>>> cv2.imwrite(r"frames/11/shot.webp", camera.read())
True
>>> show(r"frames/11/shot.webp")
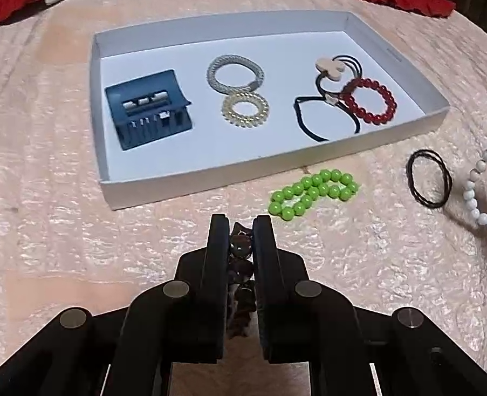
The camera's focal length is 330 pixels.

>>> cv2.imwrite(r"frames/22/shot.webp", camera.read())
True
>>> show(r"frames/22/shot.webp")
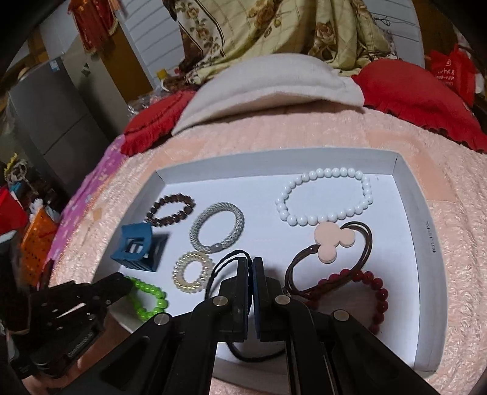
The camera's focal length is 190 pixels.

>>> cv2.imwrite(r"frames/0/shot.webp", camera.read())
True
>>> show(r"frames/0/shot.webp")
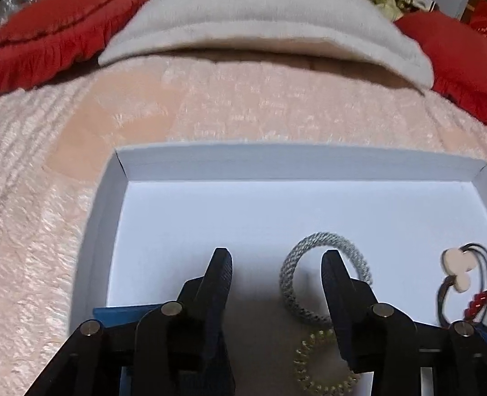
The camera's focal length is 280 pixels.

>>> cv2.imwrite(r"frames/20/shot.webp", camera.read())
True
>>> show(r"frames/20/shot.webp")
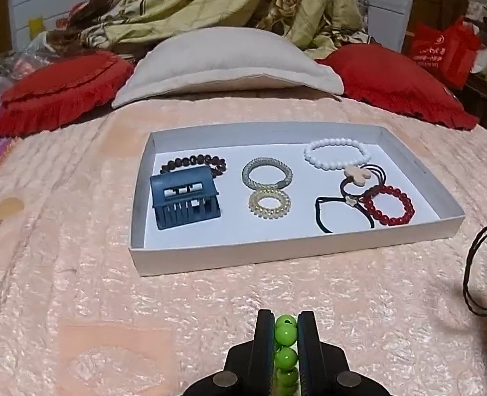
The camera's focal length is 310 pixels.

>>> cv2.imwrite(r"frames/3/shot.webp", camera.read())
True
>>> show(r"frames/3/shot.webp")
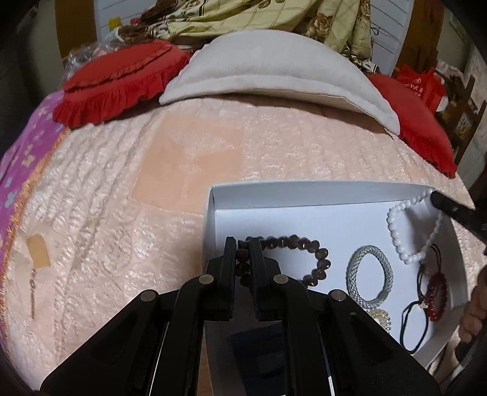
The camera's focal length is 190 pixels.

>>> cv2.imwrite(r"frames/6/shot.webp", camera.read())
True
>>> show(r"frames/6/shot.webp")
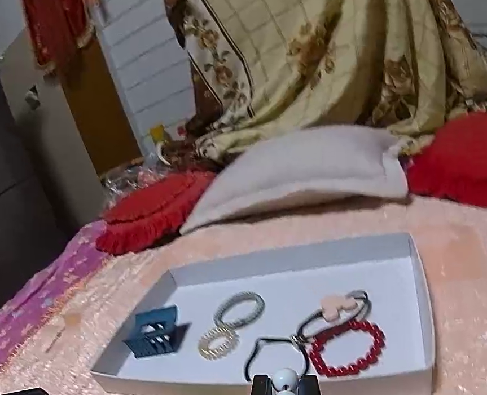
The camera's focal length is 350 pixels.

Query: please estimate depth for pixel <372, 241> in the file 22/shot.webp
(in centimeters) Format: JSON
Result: {"value_cm": 12.2}
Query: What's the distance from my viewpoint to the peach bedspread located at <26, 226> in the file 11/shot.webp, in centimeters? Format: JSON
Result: {"value_cm": 20.6}
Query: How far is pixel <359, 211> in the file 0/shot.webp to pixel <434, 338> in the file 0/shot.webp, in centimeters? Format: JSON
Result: {"value_cm": 14.0}
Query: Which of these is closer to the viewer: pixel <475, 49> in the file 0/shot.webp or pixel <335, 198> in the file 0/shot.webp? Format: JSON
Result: {"value": "pixel <335, 198> in the file 0/shot.webp"}
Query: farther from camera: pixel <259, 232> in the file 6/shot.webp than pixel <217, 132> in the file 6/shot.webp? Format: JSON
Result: {"value": false}
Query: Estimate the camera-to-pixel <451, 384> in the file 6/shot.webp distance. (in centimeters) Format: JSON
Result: {"value_cm": 19.1}
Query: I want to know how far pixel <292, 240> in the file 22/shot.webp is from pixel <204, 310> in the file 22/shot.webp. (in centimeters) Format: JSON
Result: {"value_cm": 10.7}
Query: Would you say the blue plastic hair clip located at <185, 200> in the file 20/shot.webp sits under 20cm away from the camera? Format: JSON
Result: {"value": false}
